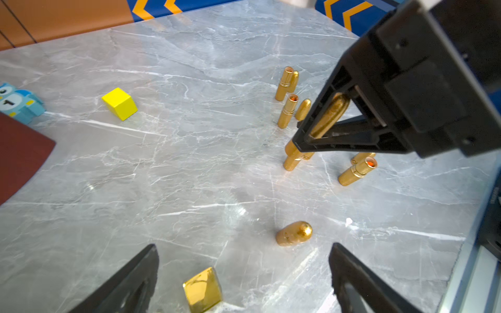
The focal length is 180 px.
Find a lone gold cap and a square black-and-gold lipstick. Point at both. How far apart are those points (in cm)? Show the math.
Lone gold cap: at (294, 233), depth ~ 17.3 cm
Square black-and-gold lipstick: at (203, 289), depth ~ 13.0 cm
Gap in the image plane ~ 8.2 cm
Depth gap = 17.3 - 13.0 = 4.3 cm
Total distance = sqrt(gap in the image plane**2 + depth gap**2) = sqrt(8.2**2 + 4.3**2) = 9.3 cm
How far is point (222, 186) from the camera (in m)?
0.246
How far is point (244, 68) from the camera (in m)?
0.382
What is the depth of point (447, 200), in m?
0.279
